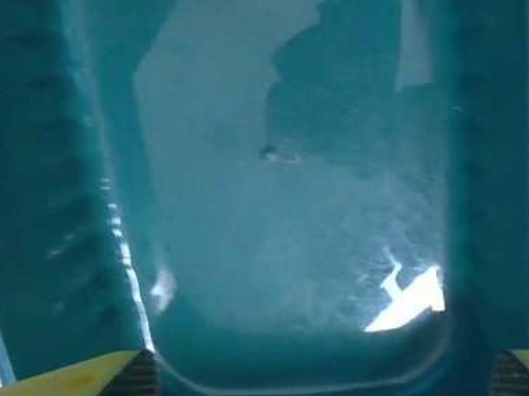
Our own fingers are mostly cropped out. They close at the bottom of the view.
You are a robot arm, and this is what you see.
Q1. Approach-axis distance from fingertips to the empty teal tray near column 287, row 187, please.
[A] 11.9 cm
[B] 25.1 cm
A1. [A]

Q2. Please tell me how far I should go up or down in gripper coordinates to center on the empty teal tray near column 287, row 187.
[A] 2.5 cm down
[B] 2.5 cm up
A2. [A]

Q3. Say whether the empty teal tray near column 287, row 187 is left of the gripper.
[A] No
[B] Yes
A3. [B]

